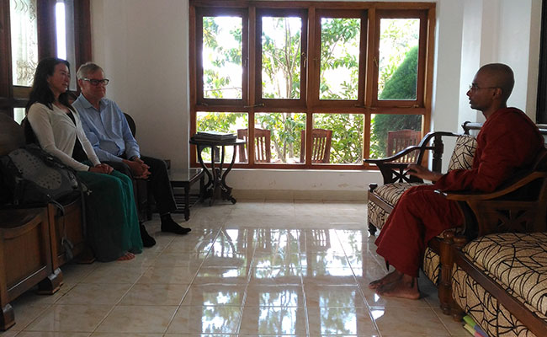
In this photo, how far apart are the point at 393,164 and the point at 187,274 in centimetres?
199

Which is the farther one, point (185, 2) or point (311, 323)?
point (185, 2)

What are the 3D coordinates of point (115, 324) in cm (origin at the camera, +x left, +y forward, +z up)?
(75, 222, -75)

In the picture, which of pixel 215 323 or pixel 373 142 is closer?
pixel 215 323

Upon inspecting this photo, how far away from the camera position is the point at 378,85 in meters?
5.62

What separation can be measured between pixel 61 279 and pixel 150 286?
512 millimetres

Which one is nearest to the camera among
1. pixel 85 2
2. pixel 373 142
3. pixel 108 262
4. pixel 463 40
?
pixel 108 262

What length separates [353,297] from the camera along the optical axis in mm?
2578

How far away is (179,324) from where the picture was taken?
2230 mm

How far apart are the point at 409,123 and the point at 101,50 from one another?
11.9ft

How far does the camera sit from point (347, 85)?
563 cm

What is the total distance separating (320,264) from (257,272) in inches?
18.1

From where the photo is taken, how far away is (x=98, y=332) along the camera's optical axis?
214 cm

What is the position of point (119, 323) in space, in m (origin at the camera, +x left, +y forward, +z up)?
(0.74, 2.24, -0.74)

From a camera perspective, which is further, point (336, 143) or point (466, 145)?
point (336, 143)

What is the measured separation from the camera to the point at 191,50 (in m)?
5.51

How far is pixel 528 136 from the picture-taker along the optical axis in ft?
7.55

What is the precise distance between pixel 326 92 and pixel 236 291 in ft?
11.5

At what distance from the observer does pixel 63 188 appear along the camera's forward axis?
2.80 m

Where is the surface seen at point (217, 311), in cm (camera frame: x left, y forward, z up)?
(29, 238, -73)

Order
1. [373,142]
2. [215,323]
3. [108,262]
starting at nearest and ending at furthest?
[215,323] < [108,262] < [373,142]

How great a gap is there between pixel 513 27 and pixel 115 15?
3911mm

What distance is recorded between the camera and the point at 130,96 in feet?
17.7
